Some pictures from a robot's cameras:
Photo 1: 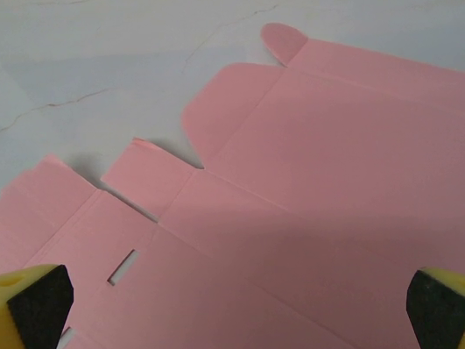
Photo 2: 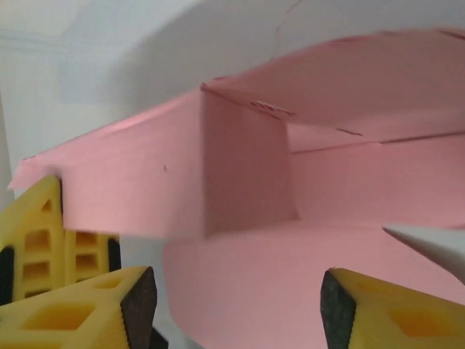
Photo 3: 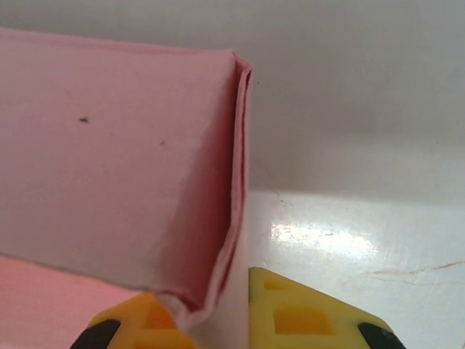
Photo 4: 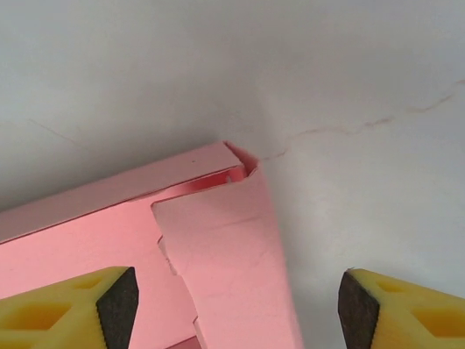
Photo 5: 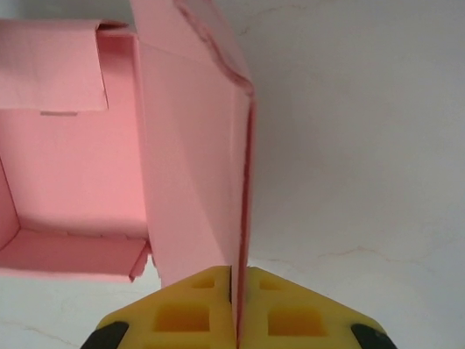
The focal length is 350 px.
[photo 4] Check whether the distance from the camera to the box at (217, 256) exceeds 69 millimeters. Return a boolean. True
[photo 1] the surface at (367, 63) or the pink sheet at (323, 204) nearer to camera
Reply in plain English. The pink sheet at (323, 204), I think.
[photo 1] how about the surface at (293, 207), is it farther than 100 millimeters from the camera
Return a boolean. True
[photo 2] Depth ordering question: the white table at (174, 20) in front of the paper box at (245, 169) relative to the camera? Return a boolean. False
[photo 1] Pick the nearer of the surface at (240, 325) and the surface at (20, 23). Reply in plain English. The surface at (240, 325) is closer to the camera.
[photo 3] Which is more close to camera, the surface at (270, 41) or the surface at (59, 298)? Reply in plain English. The surface at (270, 41) is closer to the camera.
